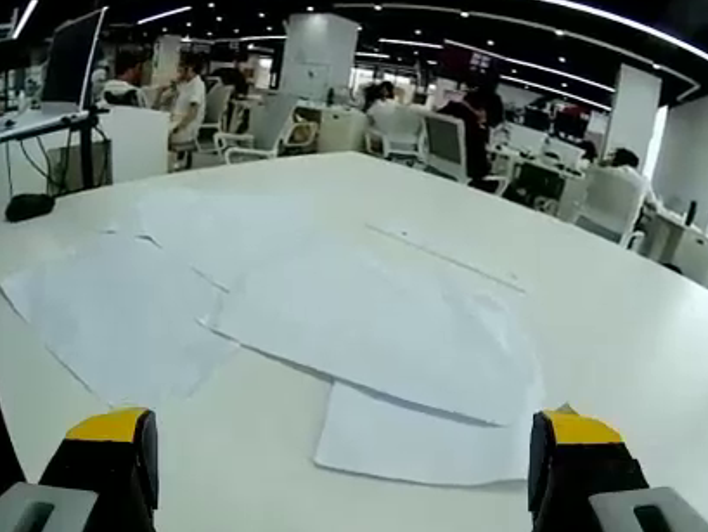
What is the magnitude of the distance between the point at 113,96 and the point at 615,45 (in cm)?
584.2

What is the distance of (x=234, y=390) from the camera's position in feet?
0.850

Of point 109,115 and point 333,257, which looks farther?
point 109,115

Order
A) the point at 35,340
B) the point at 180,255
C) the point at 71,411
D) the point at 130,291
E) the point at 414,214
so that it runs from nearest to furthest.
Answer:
the point at 71,411, the point at 35,340, the point at 130,291, the point at 180,255, the point at 414,214

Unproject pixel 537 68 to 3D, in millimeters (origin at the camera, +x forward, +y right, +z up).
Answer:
(4547, 2888, 3032)

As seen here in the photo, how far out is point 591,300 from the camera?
19.71 inches

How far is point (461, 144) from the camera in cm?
201.5

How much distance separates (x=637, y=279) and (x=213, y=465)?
0.852 m

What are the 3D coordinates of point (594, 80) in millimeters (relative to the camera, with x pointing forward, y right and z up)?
(4229, 3791, 2834)

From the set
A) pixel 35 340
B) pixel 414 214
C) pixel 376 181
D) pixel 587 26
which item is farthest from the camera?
pixel 587 26

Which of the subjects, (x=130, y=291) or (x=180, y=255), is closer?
(x=130, y=291)

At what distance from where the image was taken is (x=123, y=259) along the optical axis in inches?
15.25

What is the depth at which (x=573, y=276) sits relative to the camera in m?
0.581

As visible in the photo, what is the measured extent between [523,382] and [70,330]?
0.436m

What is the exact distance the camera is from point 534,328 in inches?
16.02

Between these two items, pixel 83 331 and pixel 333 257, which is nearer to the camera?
pixel 83 331

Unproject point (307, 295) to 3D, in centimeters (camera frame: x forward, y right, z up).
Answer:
(39.4, -5.1, -3.2)

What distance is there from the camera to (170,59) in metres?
4.322

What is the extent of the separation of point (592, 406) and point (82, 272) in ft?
1.891

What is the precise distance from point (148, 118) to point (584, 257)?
2.367 meters

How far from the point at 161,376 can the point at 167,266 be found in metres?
0.181

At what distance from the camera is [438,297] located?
43.8cm

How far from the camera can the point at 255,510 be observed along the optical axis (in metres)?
0.176
